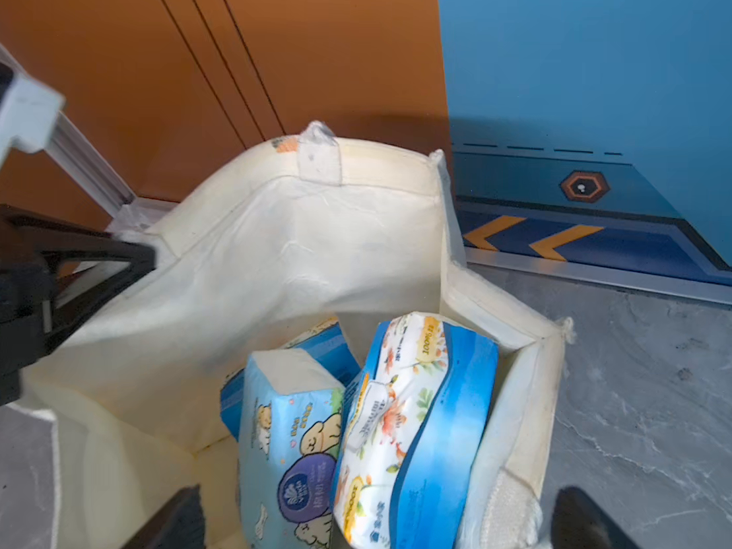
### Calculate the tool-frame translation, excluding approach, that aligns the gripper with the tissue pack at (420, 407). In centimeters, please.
Go 2.3 centimeters right and 10.6 centimeters down.

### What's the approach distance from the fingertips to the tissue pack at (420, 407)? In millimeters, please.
141 millimeters ahead.

